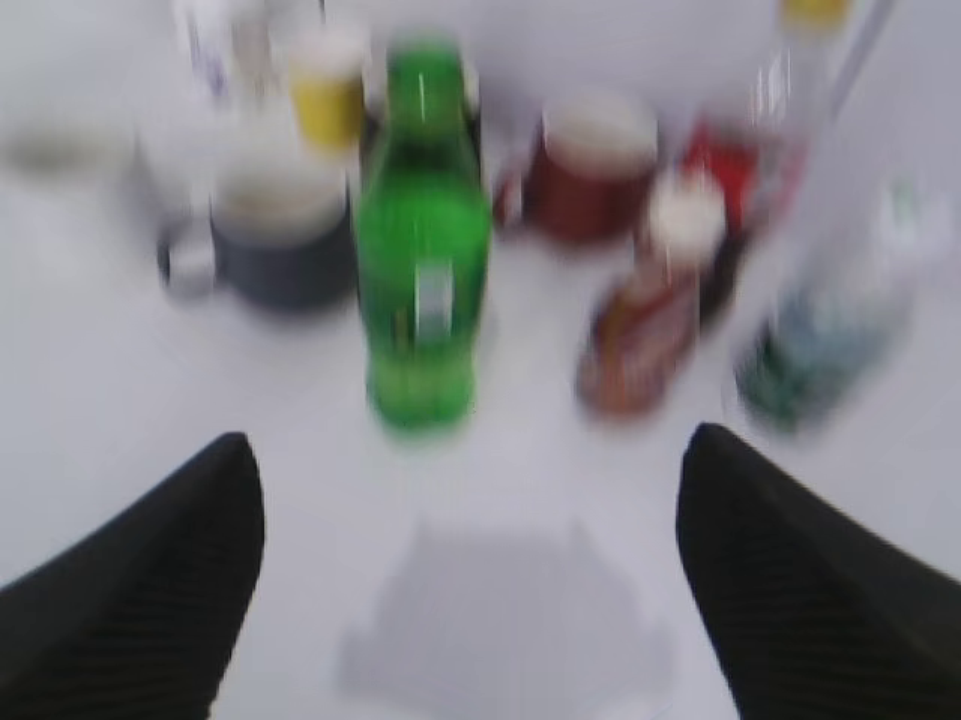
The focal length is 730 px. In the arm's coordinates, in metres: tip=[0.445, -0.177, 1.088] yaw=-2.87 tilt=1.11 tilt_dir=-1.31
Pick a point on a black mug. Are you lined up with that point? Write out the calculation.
Black mug: at (281, 228)
Going straight down, the gripper lands: below the image
Gap right in the image ≈ -0.096 m
Gap up in the image ≈ 0.243 m
Image right, in the arm's axes = (cos(yaw), sin(yaw)) = (cos(-2.87), sin(-2.87)) = (-0.963, -0.268)
Image up, in the arm's axes = (-sin(yaw), cos(yaw)) = (0.268, -0.963)
Move = gap right × image right + gap up × image up = -0.096 × (-0.963, -0.268) + 0.243 × (0.268, -0.963) = (0.158, -0.208) m
Goal = tip + move = (0.445, -0.177) + (0.158, -0.208) = (0.603, -0.385) m
Distance to move = √(0.158² + (-0.208)²) = 0.261 m
Lined up (within 0.02 m)? 0.261 ≥ 0.02, so no
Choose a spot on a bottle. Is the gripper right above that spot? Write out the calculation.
Bottle: at (425, 210)
Going straight down, the gripper lands: below the image
Gap right in the image ≈ -0.015 m
Gap up in the image ≈ 0.157 m
Image right, in the arm's axes = (cos(yaw), sin(yaw)) = (cos(-2.87), sin(-2.87)) = (-0.963, -0.268)
Image up, in the arm's axes = (-sin(yaw), cos(yaw)) = (0.268, -0.963)
Move = gap right × image right + gap up × image up = -0.015 × (-0.963, -0.268) + 0.157 × (0.268, -0.963) = (0.057, -0.147) m
Goal = tip + move = (0.445, -0.177) + (0.057, -0.147) = (0.502, -0.324) m
Distance to move = √(0.057² + (-0.147)²) = 0.158 m
Lined up (within 0.02 m)? 0.158 ≥ 0.02, so no
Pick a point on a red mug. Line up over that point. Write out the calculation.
Red mug: at (581, 191)
Going straight down, the gripper lands: below the image
Gap right in the image ≈ 0.078 m
Gap up in the image ≈ 0.306 m
Image right, in the arm's axes = (cos(yaw), sin(yaw)) = (cos(-2.87), sin(-2.87)) = (-0.963, -0.268)
Image up, in the arm's axes = (-sin(yaw), cos(yaw)) = (0.268, -0.963)
Move = gap right × image right + gap up × image up = 0.078 × (-0.963, -0.268) + 0.306 × (0.268, -0.963) = (0.007, -0.316) m
Goal = tip + move = (0.445, -0.177) + (0.007, -0.316) = (0.452, -0.493) m
Distance to move = √(0.007² + (-0.316)²) = 0.316 m
Lined up already (within 0.02 m)? 0.316 ≥ 0.02, so no
